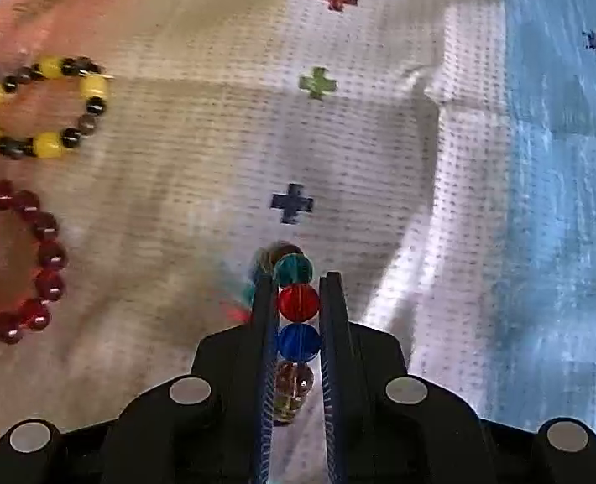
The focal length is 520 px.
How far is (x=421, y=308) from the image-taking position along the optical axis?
17.9cm

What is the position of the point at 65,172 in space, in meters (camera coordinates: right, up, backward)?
(-0.106, 0.029, -0.216)

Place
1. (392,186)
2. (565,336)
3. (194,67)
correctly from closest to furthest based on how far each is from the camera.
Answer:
(565,336) < (392,186) < (194,67)

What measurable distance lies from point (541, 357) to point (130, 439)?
14.9cm

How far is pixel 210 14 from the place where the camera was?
0.244 meters

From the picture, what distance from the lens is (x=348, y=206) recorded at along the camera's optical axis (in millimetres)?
195

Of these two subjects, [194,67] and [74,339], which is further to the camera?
[194,67]

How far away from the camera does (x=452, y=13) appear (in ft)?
0.749

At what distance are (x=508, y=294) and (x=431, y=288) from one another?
0.029 meters

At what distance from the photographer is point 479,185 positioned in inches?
7.65

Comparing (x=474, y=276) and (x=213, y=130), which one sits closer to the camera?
(x=474, y=276)

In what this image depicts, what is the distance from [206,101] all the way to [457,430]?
0.186m

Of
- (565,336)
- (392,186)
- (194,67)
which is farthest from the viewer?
(194,67)

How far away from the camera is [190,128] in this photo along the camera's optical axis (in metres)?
0.216

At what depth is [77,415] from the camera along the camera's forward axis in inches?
6.82

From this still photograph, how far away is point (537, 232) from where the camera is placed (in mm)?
185

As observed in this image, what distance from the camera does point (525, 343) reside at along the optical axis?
171 millimetres

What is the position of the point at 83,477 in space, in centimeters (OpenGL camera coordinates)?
(-3.3, -3.8, -7.1)

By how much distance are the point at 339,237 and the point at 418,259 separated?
3.0cm

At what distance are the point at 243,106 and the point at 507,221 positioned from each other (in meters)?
0.120

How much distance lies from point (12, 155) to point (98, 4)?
10.6cm

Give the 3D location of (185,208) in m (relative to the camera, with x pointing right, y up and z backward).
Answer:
(-0.045, 0.013, -0.203)

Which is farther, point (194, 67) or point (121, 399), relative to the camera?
point (194, 67)
